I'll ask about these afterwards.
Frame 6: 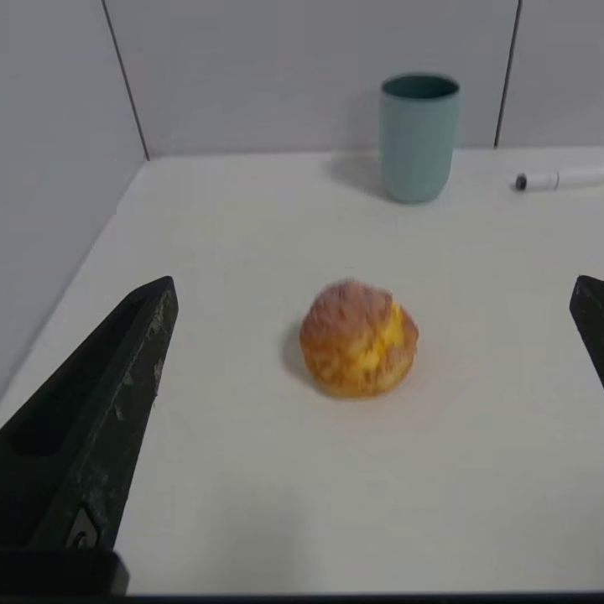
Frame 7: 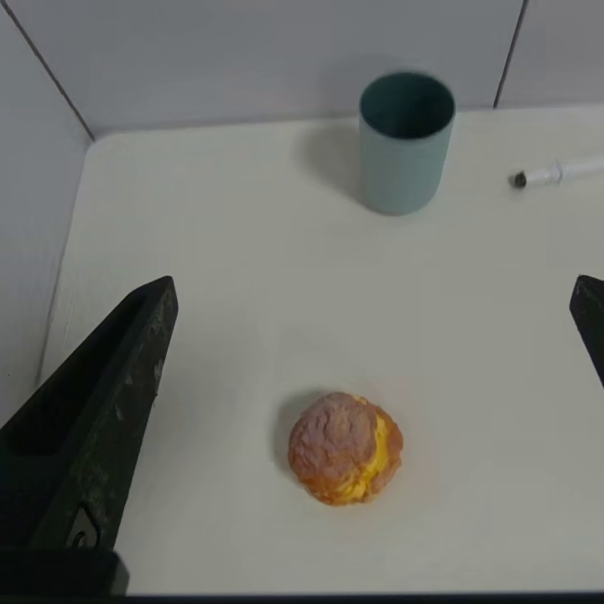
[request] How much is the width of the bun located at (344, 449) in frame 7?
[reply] 7.2 centimetres
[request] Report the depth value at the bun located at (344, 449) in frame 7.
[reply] 34.5 centimetres
